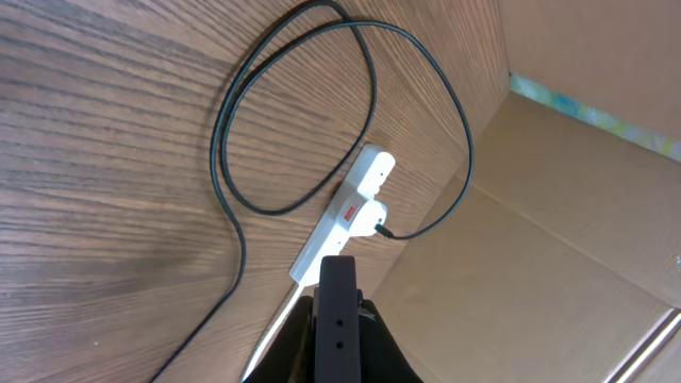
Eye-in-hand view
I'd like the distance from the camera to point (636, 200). 0.603 m
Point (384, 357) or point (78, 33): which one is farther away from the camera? point (78, 33)
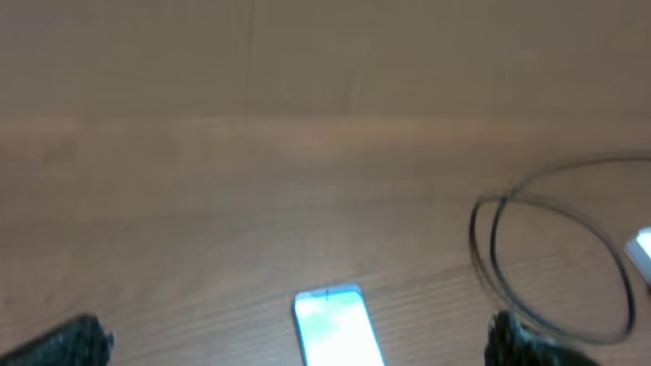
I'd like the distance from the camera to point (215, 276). 0.421 m
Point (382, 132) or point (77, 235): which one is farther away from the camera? point (382, 132)
